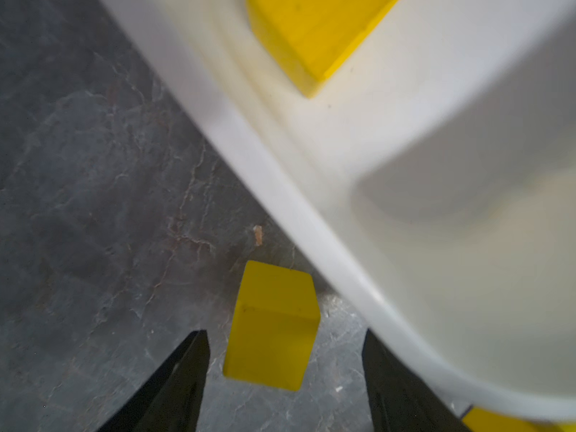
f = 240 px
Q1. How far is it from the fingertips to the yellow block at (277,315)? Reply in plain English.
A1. Distance from the fingertips to the yellow block at (277,315): 2 centimetres.

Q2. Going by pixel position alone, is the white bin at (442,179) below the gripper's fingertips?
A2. No.

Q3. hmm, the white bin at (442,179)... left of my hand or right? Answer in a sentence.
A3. The lateral correction needed for the white bin is to the right.

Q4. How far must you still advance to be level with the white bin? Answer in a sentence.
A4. The gripper's remaining advance to be level with the white bin is 3 centimetres.

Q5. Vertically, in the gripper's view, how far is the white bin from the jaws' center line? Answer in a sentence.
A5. In the gripper's frame, the white bin sits relative to its pointing line, up or down, at 5 centimetres up.

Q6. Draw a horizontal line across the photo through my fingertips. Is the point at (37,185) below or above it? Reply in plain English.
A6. The point at (37,185) appears above the fingertips in the photo.

